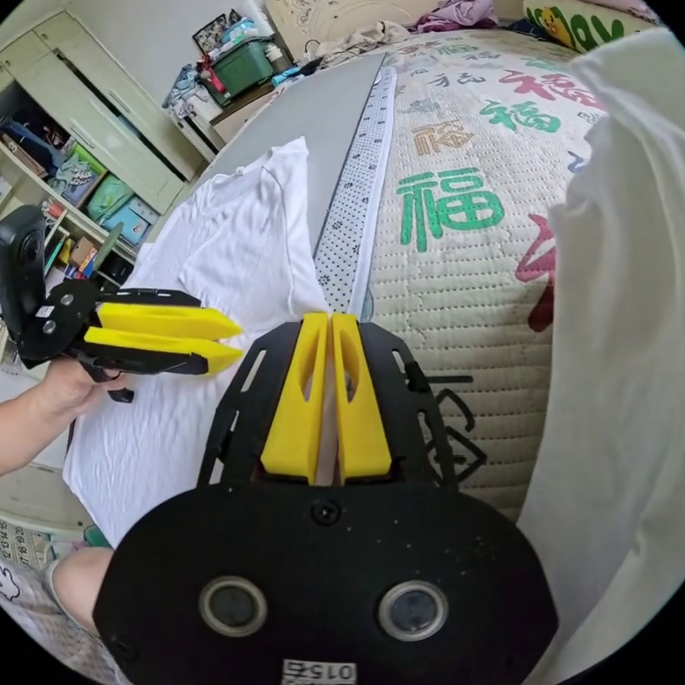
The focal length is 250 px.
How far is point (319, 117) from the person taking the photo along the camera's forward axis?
1.378ft

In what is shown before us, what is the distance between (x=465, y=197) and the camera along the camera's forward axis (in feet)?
0.692

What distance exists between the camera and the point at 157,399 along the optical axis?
0.862 ft

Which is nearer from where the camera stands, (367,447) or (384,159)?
(367,447)

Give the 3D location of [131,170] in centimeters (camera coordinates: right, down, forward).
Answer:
(-207.3, -164.0, 149.3)

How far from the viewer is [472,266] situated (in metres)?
0.188

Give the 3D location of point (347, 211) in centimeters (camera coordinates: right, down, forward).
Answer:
(0.7, -14.9, 25.9)

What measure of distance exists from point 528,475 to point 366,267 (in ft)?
0.699

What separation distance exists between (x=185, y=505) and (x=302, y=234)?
0.910 ft

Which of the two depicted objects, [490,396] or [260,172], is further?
[260,172]

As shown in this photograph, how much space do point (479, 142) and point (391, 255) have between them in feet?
0.703

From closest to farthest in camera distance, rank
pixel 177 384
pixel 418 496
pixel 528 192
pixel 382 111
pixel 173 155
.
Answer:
pixel 418 496 < pixel 528 192 < pixel 177 384 < pixel 382 111 < pixel 173 155

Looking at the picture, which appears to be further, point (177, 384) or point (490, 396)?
point (177, 384)

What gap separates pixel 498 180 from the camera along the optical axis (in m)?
0.199

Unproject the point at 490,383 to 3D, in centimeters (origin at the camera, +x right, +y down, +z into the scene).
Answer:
(10.2, 2.9, 15.4)

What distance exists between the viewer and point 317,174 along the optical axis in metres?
0.310

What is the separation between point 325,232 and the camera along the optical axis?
259 millimetres

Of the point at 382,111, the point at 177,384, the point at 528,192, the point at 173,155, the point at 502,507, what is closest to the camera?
the point at 502,507

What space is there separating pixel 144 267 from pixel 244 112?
5.287 feet

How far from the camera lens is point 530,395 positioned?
0.140 m

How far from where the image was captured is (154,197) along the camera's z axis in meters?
1.820

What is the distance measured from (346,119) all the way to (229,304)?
0.427m

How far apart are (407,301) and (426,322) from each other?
0.083 ft
